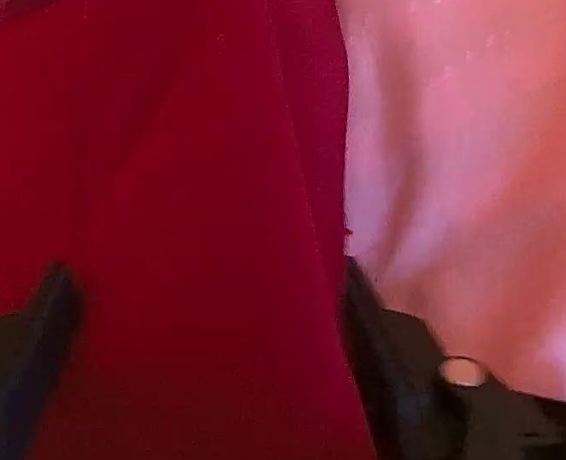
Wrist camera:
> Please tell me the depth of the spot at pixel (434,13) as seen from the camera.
14.5 cm from the camera.
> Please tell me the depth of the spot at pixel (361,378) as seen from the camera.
9.6 cm from the camera.
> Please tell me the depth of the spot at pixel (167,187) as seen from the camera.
12.7 cm from the camera.
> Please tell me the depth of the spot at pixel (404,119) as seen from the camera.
13.4 cm from the camera.
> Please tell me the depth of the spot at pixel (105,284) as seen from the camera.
12.2 cm from the camera.
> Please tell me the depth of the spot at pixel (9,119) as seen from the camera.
17.1 cm from the camera.
